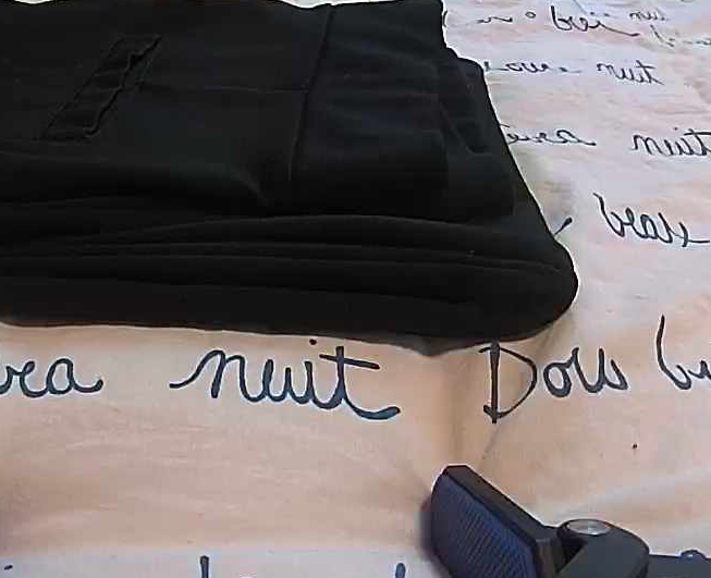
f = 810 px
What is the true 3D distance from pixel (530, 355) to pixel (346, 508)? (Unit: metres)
0.061 m.
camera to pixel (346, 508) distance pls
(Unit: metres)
0.149 m.
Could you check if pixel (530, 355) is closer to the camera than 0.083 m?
No.
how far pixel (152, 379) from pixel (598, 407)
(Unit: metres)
0.096 m.
